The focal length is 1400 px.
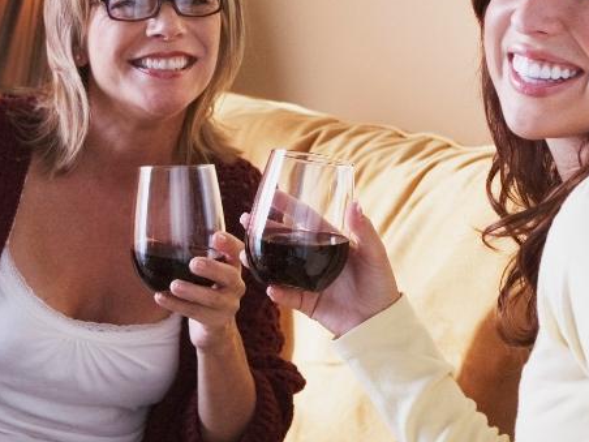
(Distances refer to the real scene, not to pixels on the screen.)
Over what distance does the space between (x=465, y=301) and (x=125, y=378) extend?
438 mm

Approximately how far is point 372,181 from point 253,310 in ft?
1.36

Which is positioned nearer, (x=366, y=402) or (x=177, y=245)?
(x=177, y=245)

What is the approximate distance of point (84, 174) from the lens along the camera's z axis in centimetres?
173

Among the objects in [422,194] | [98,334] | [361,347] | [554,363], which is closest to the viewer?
[554,363]

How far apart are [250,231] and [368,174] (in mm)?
907

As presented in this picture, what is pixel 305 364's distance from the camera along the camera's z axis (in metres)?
2.02

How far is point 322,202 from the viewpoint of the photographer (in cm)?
119

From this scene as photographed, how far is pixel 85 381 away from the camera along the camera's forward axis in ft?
5.24

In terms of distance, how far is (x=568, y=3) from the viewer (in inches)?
42.6

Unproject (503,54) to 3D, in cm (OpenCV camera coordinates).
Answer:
(17, -14, 115)

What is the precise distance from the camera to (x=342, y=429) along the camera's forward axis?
188 centimetres

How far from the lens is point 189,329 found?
156 centimetres

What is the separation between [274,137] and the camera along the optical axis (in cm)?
225

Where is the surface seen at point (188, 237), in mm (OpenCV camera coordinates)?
(-94, 15, 1232)

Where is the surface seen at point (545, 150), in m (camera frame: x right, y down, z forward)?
(0.23, -0.07, 1.32)

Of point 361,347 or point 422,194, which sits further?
point 422,194

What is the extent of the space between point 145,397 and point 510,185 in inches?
21.2

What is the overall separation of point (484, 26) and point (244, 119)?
116 centimetres

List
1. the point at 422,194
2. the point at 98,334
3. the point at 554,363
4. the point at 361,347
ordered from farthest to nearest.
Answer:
1. the point at 422,194
2. the point at 98,334
3. the point at 361,347
4. the point at 554,363

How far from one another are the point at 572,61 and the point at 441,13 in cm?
147

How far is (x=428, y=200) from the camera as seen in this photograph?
194 centimetres
